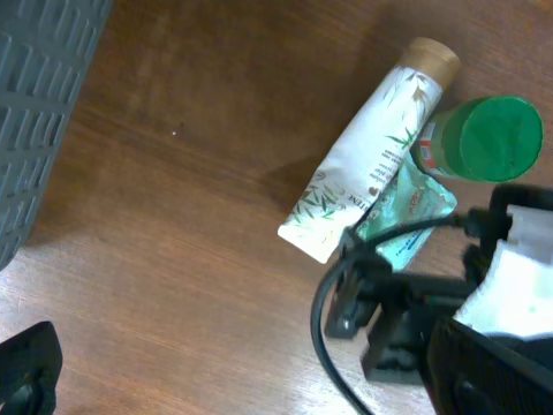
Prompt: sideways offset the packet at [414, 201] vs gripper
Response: 5.7 in to the right.

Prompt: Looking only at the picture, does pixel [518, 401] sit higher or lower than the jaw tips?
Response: Lower.

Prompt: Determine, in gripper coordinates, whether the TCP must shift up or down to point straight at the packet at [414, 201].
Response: Down.

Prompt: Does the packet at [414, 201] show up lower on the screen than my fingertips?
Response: No.

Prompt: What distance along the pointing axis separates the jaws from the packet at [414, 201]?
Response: 8.8 in.

